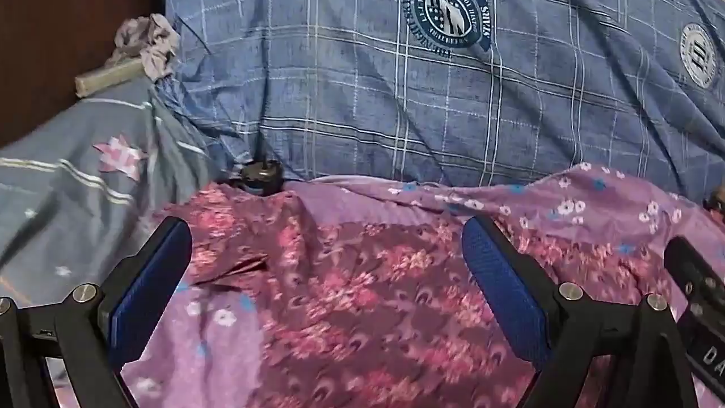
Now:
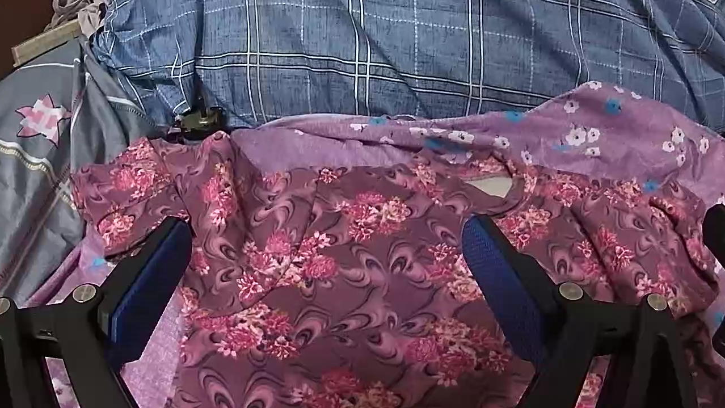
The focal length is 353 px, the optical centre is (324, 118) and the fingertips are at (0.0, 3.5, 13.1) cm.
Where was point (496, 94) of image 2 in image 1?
[505, 170]
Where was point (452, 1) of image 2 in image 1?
[477, 92]
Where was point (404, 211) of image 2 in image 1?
[428, 260]
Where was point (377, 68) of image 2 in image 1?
[412, 144]
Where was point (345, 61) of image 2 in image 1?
[387, 136]
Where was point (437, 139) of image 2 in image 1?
[455, 206]
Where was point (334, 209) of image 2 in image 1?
[376, 256]
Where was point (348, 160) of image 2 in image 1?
[385, 217]
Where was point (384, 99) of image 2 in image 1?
[416, 168]
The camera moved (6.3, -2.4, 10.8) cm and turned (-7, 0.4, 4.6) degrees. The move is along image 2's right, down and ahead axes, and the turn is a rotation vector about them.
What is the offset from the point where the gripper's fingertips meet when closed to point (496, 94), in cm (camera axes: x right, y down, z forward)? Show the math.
Same point in image 1: (505, 170)
Lens distortion: too large to triangulate
Depth ~ 31.6 cm
Right of the camera ~ 16.9 cm
Down from the camera ~ -2.4 cm
Offset = (right, down, depth) - fingertips = (16.9, -2.4, 31.6) - (0.0, 3.5, 13.1) = (16.9, -5.9, 18.5) cm
Between the fingers? no
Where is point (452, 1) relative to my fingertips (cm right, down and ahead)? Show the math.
Same point in image 1: (477, 92)
Lens distortion: too large to triangulate
Depth ~ 30.5 cm
Right of the camera ~ 12.1 cm
Down from the camera ~ -11.1 cm
Offset = (right, down, depth) - fingertips = (12.1, -11.1, 30.5) - (0.0, 3.5, 13.1) = (12.1, -14.6, 17.4) cm
Between the fingers? no
